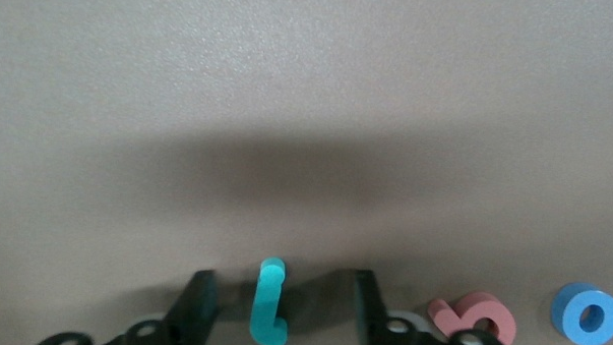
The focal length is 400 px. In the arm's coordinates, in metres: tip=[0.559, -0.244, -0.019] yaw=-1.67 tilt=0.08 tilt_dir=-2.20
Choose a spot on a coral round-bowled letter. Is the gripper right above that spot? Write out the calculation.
Coral round-bowled letter: at (479, 318)
Spot straight below the gripper: (284, 289)
Error right in the image ≈ 0.077 m
Error up in the image ≈ -0.008 m
Image right, in the arm's axes = (cos(yaw), sin(yaw)) = (cos(-1.67), sin(-1.67)) = (-0.099, -0.995)
Image up, in the arm's axes = (-sin(yaw), cos(yaw)) = (0.995, -0.099)
Move = error right · image right + error up · image up = 0.077 · (-0.099, -0.995) + (-0.008) · (0.995, -0.099) = (-0.016, -0.076) m
Goal = tip + move = (0.559, -0.244) + (-0.016, -0.076) = (0.543, -0.320) m
Distance to move = √((-0.016)² + (-0.076)²) = 0.078 m
Lined up (within 0.02 m)? 0.078 ≥ 0.02, so no
